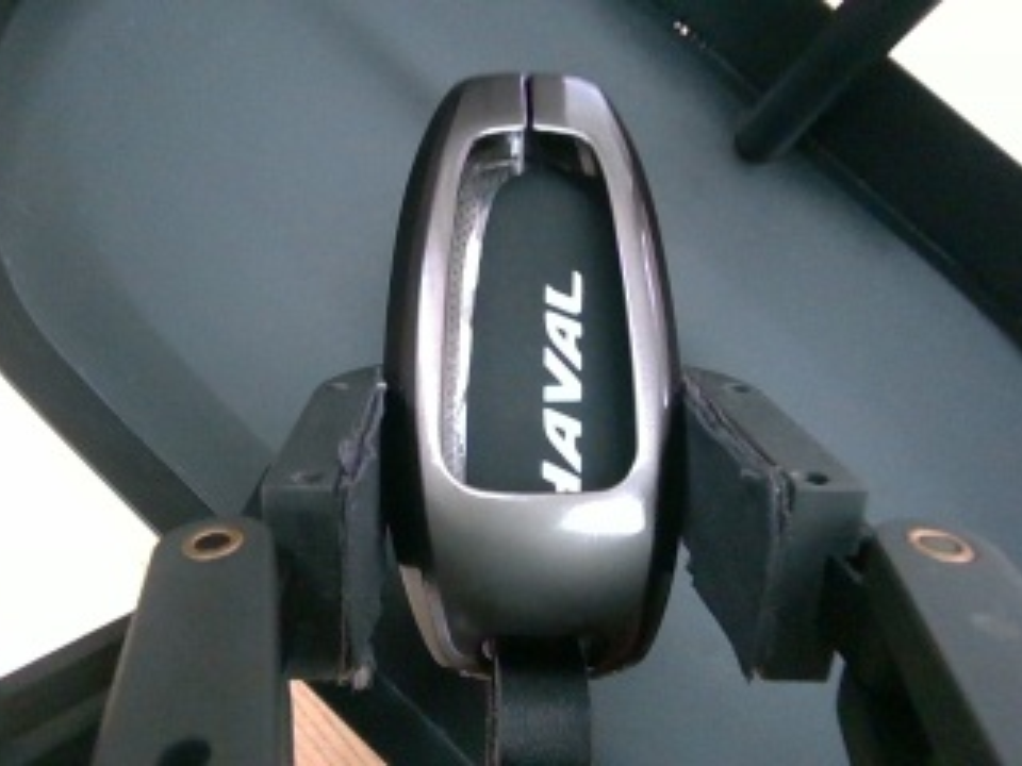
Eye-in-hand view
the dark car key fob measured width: 38 millimetres.
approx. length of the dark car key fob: 75 millimetres.
